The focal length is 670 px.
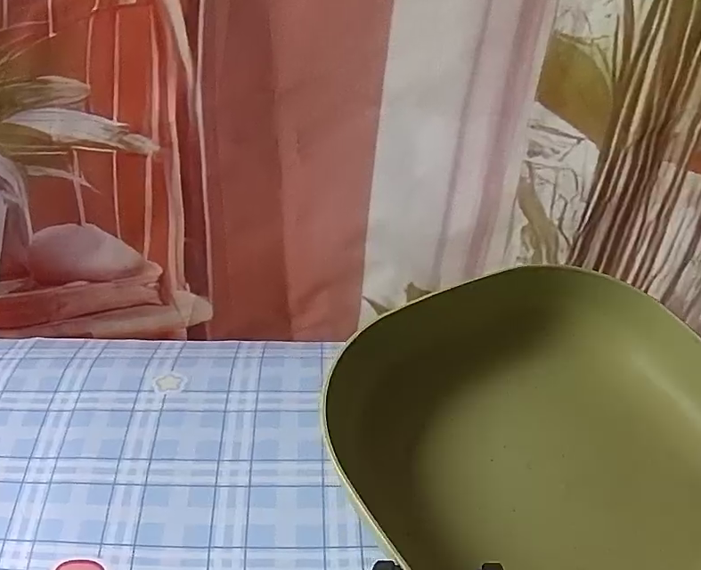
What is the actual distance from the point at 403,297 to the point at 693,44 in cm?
24.7

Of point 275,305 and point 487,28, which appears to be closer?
point 487,28

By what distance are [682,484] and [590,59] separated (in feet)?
0.845

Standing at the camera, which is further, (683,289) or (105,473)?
(683,289)

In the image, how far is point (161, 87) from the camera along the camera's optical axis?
0.368 meters

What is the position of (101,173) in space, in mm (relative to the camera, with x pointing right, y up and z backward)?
(-155, 74, -398)

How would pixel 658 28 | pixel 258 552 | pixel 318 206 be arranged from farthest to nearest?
pixel 318 206, pixel 658 28, pixel 258 552

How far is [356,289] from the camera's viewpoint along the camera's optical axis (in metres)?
0.451

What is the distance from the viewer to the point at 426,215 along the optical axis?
0.415 metres

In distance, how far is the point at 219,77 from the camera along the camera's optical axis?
1.200 ft

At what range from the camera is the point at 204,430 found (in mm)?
315

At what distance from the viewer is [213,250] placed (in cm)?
43.8

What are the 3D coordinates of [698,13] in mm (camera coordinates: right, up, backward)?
(186, 163, -322)

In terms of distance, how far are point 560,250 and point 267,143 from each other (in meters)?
0.195

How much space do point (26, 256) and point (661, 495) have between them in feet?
1.360

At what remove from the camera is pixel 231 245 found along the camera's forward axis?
436mm

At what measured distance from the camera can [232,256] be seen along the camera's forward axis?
17.36 inches

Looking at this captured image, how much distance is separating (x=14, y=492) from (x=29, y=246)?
0.663 feet

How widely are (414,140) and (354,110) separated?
3.9 centimetres

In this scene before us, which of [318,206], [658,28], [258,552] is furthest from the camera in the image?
[318,206]

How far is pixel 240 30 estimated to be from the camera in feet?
1.146

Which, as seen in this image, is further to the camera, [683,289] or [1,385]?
[683,289]

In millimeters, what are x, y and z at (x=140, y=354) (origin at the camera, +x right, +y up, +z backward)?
(-120, -36, -370)
